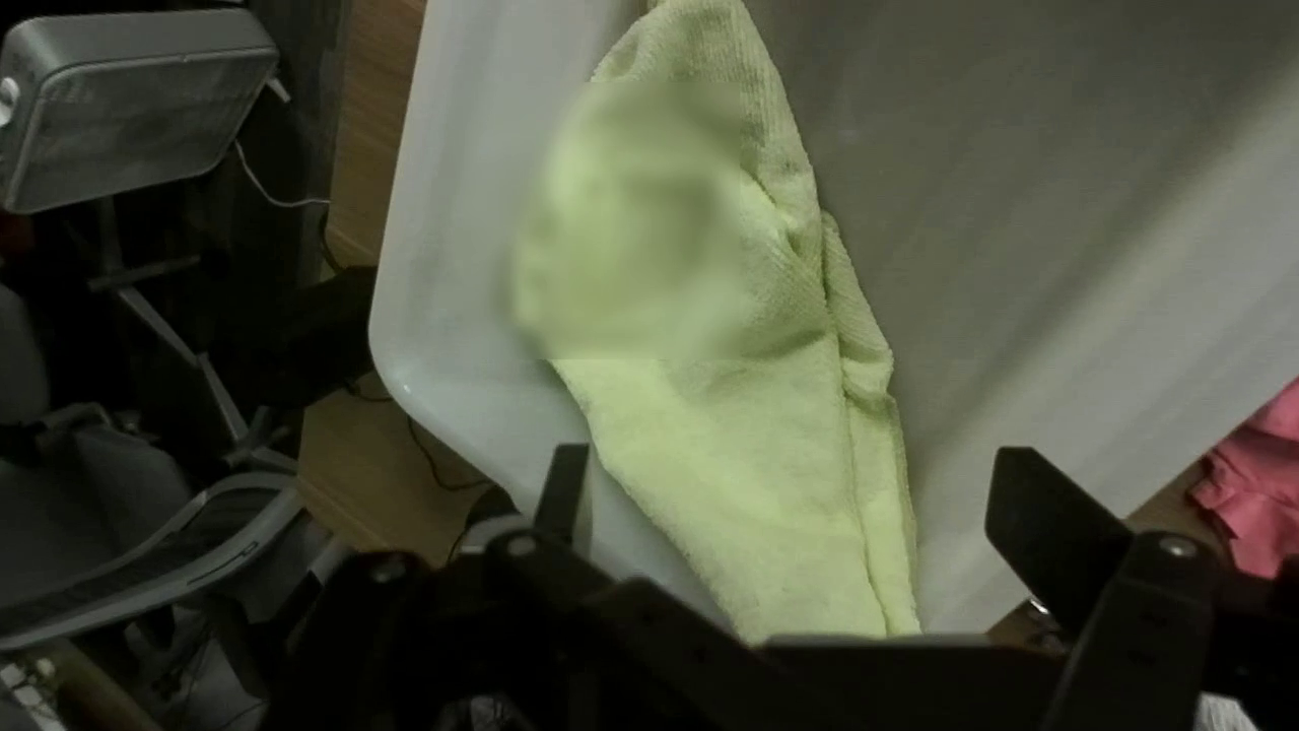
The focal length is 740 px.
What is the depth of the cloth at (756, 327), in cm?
34.2
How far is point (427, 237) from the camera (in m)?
0.31
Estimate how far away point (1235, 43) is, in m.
0.23
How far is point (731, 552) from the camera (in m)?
0.29
